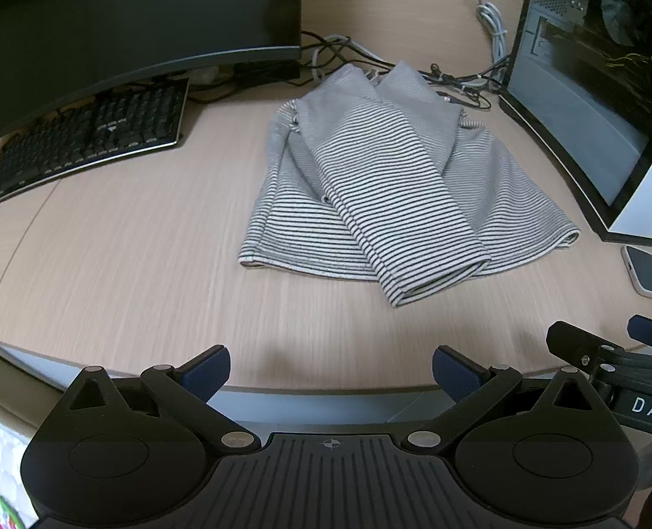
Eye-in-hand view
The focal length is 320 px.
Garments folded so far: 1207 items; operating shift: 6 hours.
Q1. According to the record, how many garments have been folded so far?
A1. A total of 1207 items have been folded so far.

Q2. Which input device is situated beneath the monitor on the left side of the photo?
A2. Keyboard

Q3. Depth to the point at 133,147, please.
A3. 321 mm

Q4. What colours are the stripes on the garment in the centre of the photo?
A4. White and dark grey

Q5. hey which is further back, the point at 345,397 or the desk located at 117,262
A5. the desk located at 117,262

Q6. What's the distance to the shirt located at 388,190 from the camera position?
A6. 250 mm

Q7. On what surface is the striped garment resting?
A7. A light wood-toned desk

